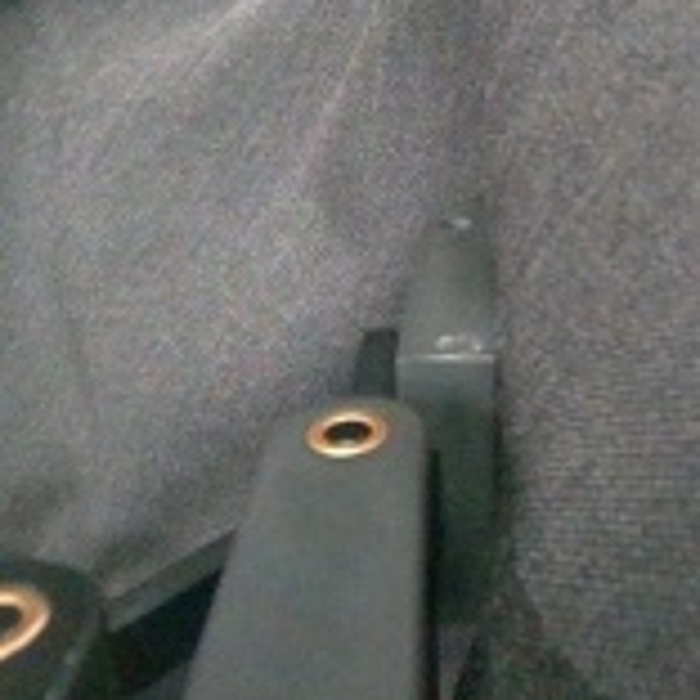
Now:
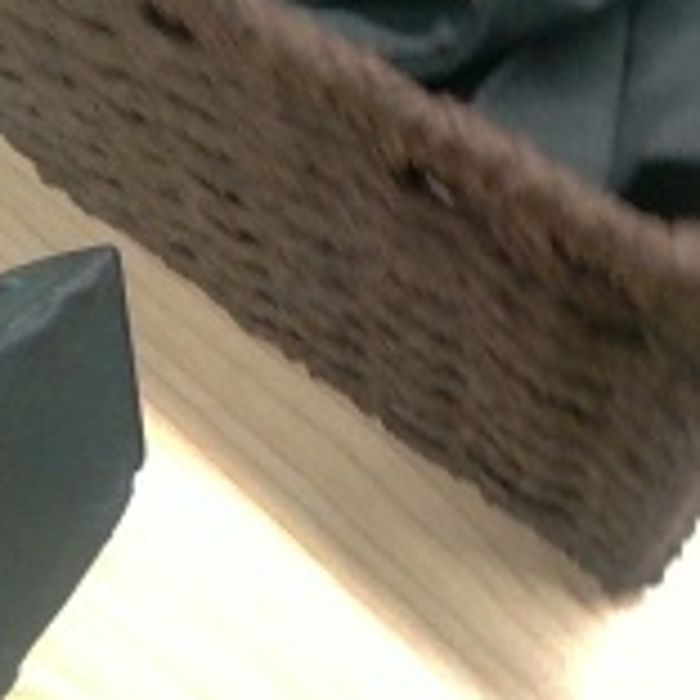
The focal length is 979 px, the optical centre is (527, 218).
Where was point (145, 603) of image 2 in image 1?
out of view
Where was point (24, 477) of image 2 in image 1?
on the gripper
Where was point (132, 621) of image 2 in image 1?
out of view
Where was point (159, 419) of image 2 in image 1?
out of view
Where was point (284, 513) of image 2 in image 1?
out of view
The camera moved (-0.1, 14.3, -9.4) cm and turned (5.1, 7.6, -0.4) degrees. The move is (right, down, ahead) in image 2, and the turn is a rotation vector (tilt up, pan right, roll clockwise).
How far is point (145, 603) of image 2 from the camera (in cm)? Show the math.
In image 1: out of view, so can't triangulate
Depth ≈ 21.1 cm
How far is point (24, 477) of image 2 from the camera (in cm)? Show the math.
In image 1: it moves with the camera, so can't triangulate
Depth ≈ 7.1 cm
